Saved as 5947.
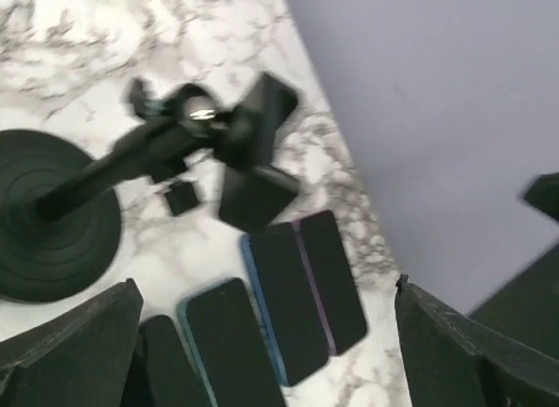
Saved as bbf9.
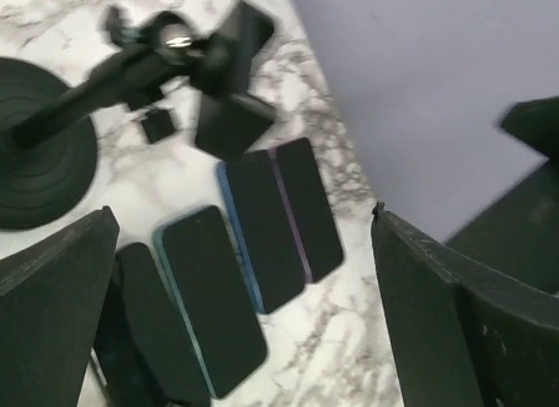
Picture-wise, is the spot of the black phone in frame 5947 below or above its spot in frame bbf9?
below

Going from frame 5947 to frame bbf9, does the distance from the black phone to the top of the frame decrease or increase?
decrease

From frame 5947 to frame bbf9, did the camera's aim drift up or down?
down

